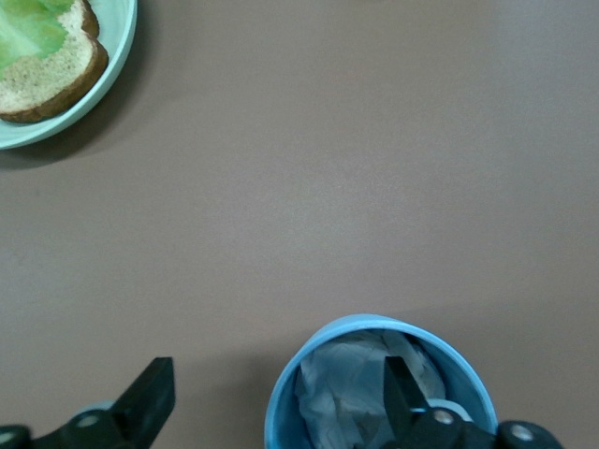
Prompt: Check: the cup at (x=374, y=333) nearer than 40 centimeters to camera? Answer yes or no.
Response: yes

Prompt: Could you estimate how far the surface at (x=125, y=173) is from the camera in cm?
Response: roughly 25.0 centimeters

Prompt: From this vantage point, how far off is the surface at (x=330, y=224) in cm?
Response: roughly 23.3 centimeters

Prompt: Please tell me the depth of the surface at (x=148, y=384) as seen from the camera. (in cm)
Response: roughly 12.8 centimeters

